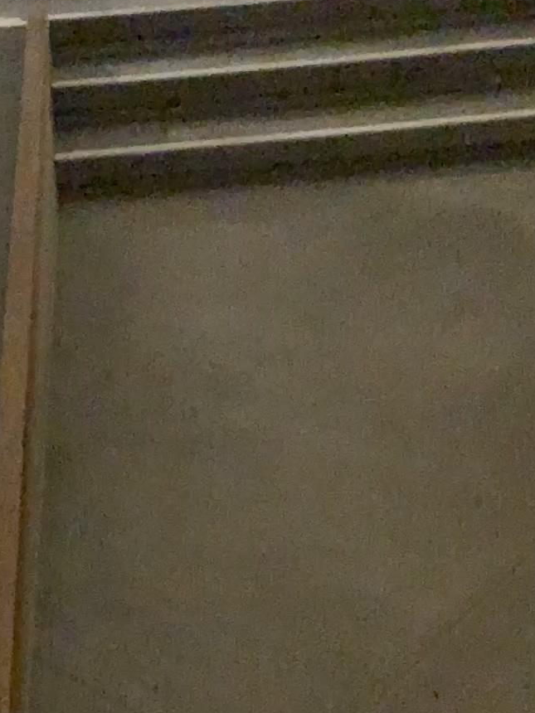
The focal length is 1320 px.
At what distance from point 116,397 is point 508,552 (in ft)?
3.48

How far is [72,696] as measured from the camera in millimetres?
2176

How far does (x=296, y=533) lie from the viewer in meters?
2.56

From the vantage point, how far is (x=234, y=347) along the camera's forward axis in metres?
3.31

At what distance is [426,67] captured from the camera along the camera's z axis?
4.76 m

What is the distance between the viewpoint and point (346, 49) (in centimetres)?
474

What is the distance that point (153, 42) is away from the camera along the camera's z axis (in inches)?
187

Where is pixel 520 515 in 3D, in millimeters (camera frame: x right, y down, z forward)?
(499, 314, 2599)

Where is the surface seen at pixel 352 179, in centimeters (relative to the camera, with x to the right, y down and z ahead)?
(28, -57, 434)

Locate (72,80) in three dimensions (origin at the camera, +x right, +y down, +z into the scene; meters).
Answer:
(-0.67, -0.95, 4.60)

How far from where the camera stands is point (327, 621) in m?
2.32

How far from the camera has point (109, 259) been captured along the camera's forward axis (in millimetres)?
3846

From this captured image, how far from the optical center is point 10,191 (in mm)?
3543
